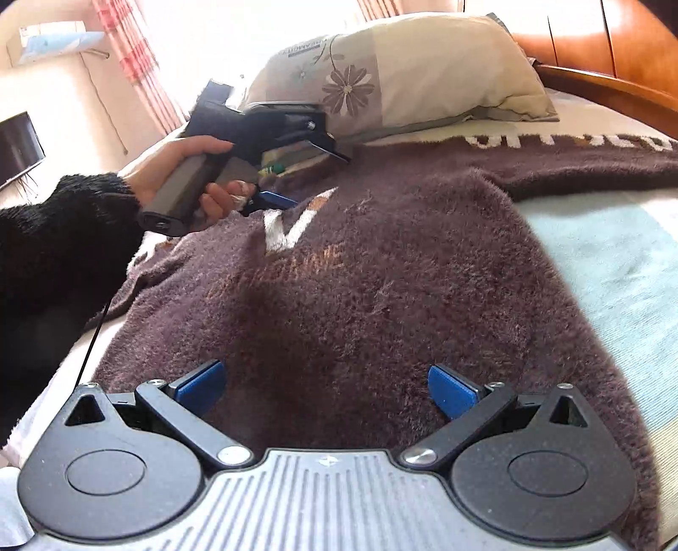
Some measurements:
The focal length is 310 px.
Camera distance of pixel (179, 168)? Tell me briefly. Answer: The z-distance from the camera to pixel (179, 168) is 0.236 meters.
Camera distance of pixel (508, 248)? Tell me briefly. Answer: The z-distance from the camera to pixel (508, 248) is 0.193 meters.
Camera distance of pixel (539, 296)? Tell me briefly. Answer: The z-distance from the camera to pixel (539, 296) is 0.157 meters.
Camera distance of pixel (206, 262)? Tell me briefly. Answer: The z-distance from the camera to pixel (206, 262) is 0.370 meters.
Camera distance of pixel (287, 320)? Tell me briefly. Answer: The z-distance from the camera to pixel (287, 320) is 0.228 meters.
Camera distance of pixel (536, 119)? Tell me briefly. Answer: The z-distance from the camera to pixel (536, 119) is 0.399 meters.
